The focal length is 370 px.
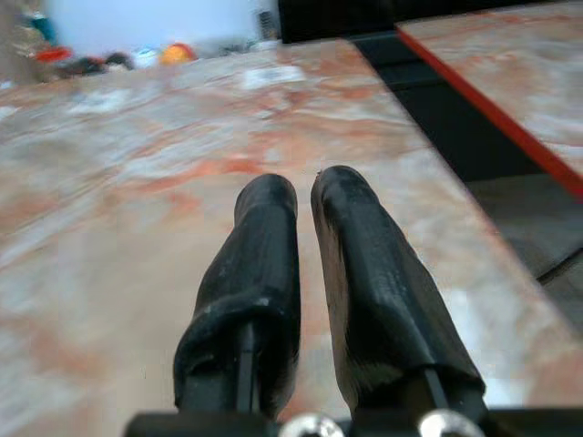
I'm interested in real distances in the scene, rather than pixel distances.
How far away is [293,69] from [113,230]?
461 millimetres

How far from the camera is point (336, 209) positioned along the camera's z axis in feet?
0.26

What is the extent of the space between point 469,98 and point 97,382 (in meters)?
0.48

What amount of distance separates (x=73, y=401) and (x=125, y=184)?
0.23 m

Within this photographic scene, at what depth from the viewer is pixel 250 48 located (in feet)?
4.22

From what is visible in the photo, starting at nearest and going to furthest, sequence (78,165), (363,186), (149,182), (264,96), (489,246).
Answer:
(363,186)
(489,246)
(149,182)
(78,165)
(264,96)

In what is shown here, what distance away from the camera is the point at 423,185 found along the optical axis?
317 mm

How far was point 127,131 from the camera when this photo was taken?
19.56 inches

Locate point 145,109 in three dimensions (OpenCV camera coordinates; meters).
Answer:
(-0.223, -0.157, 0.567)

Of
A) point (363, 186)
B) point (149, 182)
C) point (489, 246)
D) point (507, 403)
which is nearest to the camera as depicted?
point (363, 186)

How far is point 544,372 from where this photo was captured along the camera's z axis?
7.03 inches

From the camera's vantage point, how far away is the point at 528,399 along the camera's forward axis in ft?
0.56

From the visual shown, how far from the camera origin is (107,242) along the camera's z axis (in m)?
0.30

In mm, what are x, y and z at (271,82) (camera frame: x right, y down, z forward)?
(-33, -211, 603)

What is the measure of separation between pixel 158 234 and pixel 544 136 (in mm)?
354

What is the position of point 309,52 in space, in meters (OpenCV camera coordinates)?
(0.038, -0.330, 0.764)

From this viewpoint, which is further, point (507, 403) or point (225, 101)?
point (225, 101)

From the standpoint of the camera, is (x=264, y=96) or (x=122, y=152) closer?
(x=122, y=152)

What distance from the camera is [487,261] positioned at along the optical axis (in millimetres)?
239

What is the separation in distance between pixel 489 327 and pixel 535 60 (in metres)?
0.47

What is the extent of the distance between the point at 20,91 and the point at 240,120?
0.65 meters

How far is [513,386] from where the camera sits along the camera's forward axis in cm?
17.5

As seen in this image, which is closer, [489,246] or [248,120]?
[489,246]
